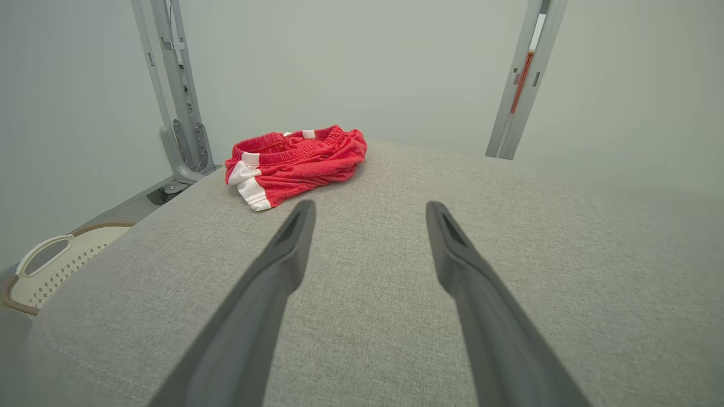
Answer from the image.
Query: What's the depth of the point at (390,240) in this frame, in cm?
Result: 28.7 centimeters
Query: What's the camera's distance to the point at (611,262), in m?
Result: 0.271 meters
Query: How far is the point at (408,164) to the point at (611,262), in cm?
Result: 27.5 centimeters
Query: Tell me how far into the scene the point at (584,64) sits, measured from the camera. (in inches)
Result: 25.8 inches
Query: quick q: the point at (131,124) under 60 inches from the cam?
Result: yep
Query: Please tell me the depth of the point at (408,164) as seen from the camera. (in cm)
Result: 44.4 centimeters
